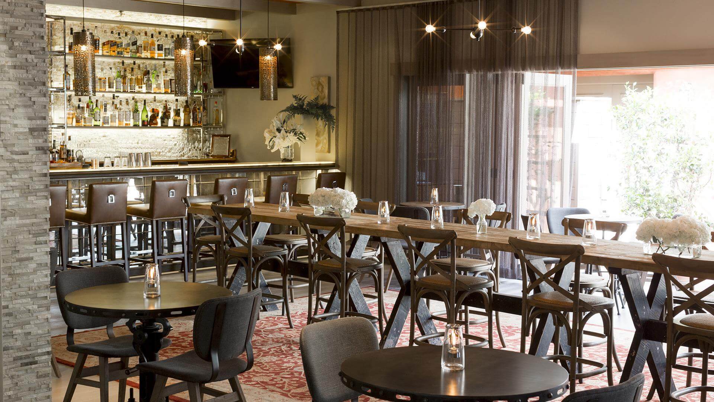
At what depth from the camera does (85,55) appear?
7.86 metres

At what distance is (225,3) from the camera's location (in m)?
10.2

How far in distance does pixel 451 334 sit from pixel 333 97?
7798mm

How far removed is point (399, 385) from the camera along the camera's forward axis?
2375mm

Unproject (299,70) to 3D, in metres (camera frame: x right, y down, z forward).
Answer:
(-0.79, -1.79, 10.53)

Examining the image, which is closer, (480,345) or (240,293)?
(480,345)

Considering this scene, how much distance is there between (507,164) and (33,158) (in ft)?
19.6

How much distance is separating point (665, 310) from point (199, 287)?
116 inches

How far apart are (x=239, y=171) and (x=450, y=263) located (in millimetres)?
4519

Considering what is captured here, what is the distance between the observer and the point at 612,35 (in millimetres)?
7668

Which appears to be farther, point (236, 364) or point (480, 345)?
point (480, 345)

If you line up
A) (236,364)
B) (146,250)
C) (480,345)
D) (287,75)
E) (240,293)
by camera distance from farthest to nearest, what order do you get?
(287,75), (146,250), (240,293), (480,345), (236,364)

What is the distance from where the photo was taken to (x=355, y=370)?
101 inches

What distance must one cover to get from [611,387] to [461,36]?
6969 millimetres

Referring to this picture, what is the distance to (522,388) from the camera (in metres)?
2.37

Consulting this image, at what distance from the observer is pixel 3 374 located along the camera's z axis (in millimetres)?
3303

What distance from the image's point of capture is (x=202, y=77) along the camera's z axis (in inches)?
456

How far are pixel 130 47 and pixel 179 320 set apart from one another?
5.67 m

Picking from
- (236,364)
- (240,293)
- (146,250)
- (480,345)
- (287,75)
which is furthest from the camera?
(287,75)

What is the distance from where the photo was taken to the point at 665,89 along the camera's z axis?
8.91 metres

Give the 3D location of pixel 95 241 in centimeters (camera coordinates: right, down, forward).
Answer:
(-280, 43, 819)

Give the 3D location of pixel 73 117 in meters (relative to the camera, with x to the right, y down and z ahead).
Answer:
(-3.83, -1.13, 10.37)

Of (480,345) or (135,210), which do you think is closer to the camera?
(480,345)
